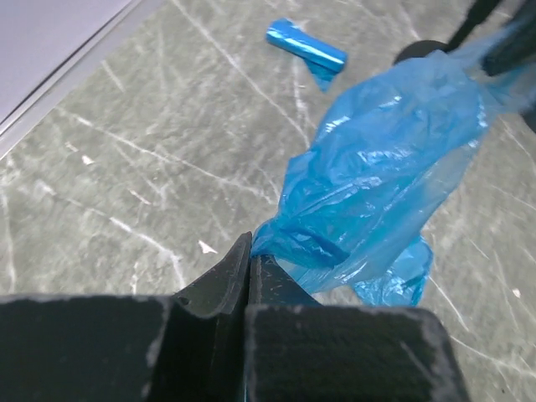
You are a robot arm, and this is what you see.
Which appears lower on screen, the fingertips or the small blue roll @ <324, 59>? The fingertips are lower in the photo.
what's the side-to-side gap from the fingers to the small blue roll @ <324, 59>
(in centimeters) Best guess: 8.2 centimeters right.
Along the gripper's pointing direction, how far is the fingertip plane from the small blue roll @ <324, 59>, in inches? 14.6 inches from the fingertips.
